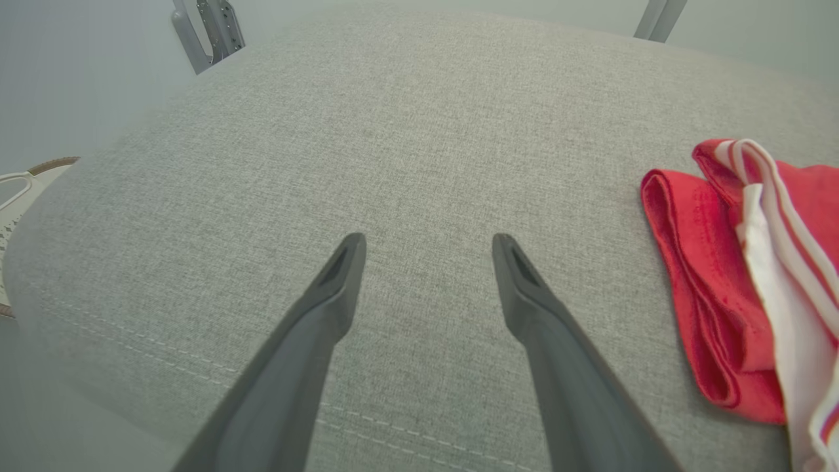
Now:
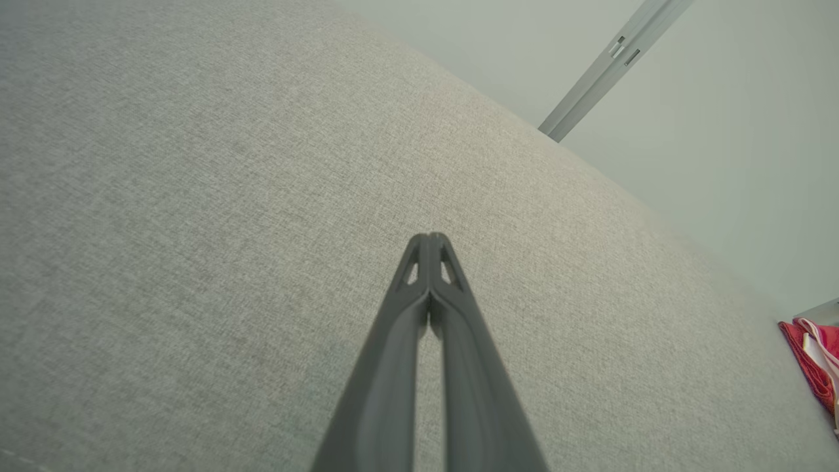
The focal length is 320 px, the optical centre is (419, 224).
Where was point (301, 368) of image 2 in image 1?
[482, 289]
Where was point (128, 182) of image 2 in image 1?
[303, 182]
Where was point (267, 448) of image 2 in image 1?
[475, 355]
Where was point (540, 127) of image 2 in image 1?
[635, 37]
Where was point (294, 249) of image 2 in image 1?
[441, 197]
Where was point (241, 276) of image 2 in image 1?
[408, 227]
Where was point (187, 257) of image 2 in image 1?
[363, 223]
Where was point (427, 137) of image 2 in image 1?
[521, 75]
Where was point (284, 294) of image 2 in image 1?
[446, 233]
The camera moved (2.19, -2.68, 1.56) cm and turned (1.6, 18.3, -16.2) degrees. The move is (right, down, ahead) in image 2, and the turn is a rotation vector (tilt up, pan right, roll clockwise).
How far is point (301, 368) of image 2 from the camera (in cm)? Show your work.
In image 1: (482, 289)
Lens distortion: small
Corrected for the turn = (482, 289) rotated by (-1.6, -18.3, 16.2) degrees = (358, 299)
Disparity in y = 299 - 368 = -69 px
Pixels from centre = 299 - 224 = 75 px
Depth = (focal length * move down - pixels from centre * move ahead) / disparity = (320 * (-2.68) - 75 * 1.56) / (-69) = (-857.6 - 117) / (-69) = -974.6 / (-69) = 14.1 cm
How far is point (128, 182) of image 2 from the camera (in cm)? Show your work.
In image 1: (303, 182)
Lens distortion: too large to triangulate
Estimated depth: about 14.4 cm
